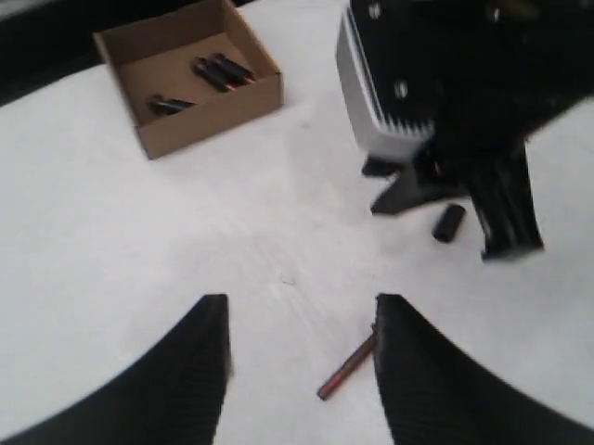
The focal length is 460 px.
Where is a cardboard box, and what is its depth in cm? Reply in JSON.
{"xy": [189, 74], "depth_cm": 52.9}
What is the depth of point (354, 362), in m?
0.352
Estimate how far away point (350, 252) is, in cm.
40.7
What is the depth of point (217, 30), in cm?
56.1
